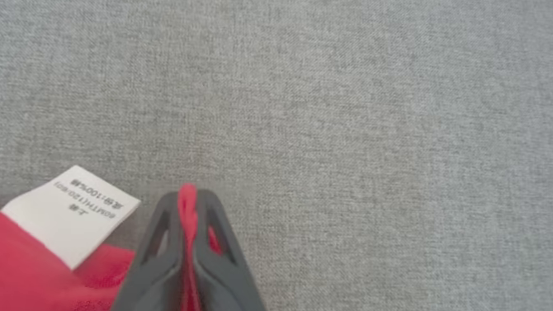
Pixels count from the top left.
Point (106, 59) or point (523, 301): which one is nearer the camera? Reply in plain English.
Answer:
That would be point (106, 59).
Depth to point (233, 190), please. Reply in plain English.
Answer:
It's 139mm away.
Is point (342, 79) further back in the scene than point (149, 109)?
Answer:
yep
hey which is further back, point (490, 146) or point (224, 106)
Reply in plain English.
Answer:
The farther one is point (490, 146).
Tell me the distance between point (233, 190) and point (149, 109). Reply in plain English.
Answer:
Straight line: 41mm.
